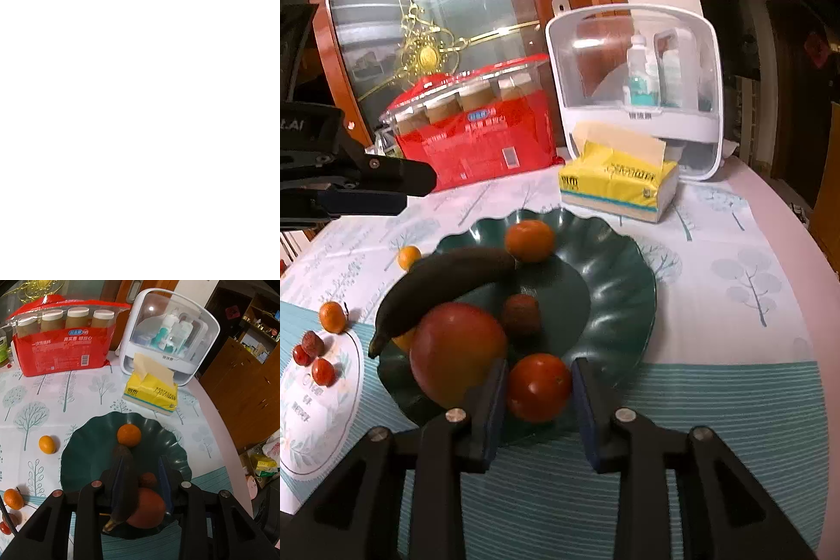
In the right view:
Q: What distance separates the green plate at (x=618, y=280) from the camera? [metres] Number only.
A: 0.208
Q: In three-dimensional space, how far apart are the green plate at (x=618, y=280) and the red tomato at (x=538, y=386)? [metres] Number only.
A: 0.129
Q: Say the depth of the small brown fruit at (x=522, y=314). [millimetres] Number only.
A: 182
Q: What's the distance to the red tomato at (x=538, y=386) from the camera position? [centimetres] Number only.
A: 11.0
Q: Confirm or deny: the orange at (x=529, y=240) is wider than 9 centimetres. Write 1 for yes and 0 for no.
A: 0
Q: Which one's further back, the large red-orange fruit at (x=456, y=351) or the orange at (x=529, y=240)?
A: orange
